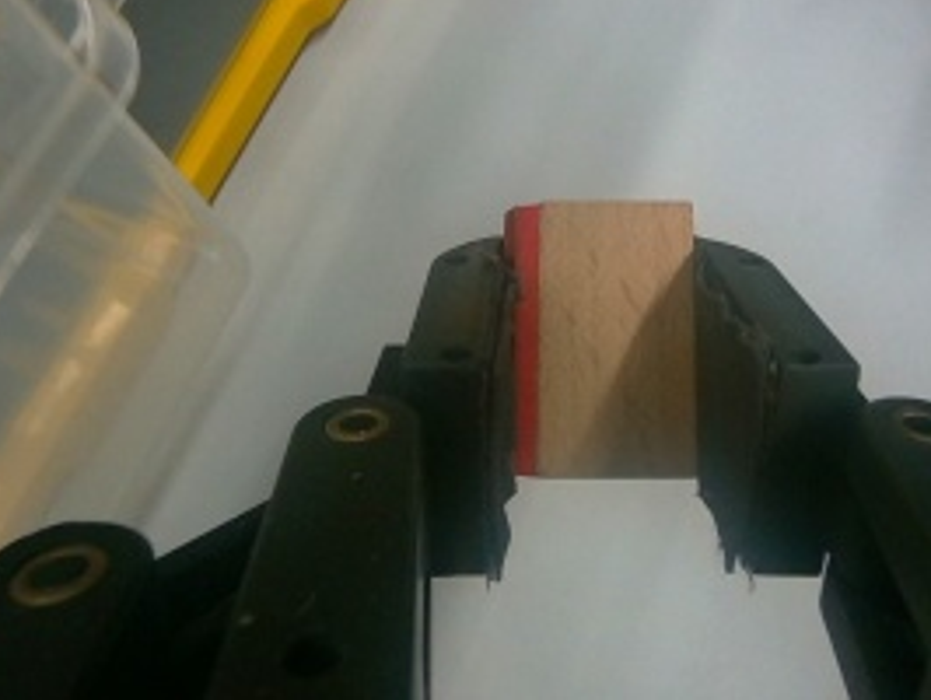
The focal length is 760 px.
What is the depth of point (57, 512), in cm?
22.6
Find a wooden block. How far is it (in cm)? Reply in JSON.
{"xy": [603, 316], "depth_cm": 8.8}
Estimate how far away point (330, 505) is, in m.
0.06
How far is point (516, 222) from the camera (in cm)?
9.2
